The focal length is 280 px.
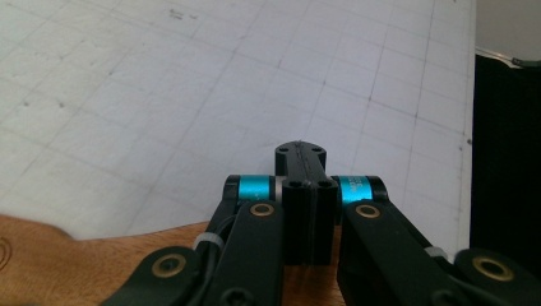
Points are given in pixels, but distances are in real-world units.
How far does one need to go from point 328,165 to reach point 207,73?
72 mm

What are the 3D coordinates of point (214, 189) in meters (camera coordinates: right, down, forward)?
(-0.022, 0.014, 0.109)

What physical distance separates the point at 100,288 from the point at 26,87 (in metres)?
0.099

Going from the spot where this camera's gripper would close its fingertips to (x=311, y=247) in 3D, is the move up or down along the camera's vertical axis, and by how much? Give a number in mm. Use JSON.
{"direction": "down", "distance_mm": 17}

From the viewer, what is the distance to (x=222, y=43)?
14.3 cm

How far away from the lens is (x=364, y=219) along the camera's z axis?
0.061m

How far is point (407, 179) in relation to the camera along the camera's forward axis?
119 millimetres

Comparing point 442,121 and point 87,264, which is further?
point 442,121

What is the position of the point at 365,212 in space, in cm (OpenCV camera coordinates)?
(2.2, 1.4, 6.4)

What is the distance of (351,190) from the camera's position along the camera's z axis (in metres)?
0.075

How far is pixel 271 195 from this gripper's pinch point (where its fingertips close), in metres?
0.041

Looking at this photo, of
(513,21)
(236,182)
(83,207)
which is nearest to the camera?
(236,182)

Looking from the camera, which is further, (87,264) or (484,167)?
(484,167)

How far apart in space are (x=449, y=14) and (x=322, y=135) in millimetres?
128

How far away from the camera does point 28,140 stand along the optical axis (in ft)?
0.366

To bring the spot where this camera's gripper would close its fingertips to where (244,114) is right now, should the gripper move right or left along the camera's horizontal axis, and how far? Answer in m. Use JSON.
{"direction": "left", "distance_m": 0.022}

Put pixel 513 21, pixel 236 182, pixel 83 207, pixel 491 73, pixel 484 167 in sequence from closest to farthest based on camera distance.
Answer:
1. pixel 236 182
2. pixel 83 207
3. pixel 484 167
4. pixel 491 73
5. pixel 513 21

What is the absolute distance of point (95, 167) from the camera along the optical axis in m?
0.109

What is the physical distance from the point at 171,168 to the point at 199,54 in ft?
0.205

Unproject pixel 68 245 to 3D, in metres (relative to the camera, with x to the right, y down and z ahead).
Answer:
(-0.070, 0.032, 0.094)

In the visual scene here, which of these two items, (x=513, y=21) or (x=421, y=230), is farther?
(x=513, y=21)

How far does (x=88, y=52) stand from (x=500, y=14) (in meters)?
1.509

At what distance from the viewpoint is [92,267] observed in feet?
0.281

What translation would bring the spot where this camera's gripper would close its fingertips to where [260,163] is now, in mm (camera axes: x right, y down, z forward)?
(-14, -3, 2)

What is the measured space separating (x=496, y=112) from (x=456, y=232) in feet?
0.260

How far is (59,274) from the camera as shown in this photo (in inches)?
3.44

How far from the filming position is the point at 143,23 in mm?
145
